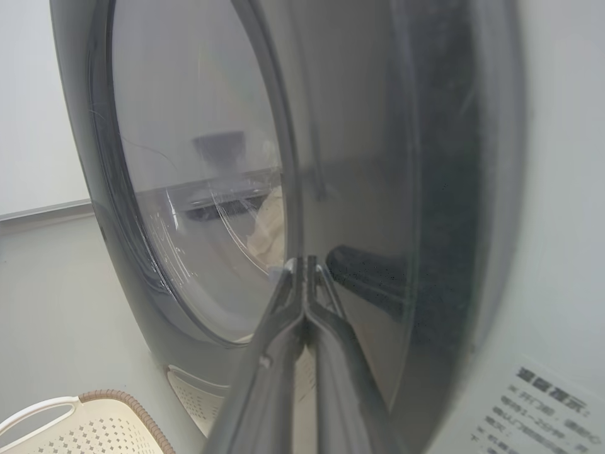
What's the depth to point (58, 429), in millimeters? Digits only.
368
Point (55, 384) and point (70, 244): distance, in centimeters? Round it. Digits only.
52
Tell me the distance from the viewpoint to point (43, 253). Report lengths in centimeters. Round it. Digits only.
89
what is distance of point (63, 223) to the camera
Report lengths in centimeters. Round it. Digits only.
104
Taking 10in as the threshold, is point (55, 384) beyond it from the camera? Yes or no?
yes
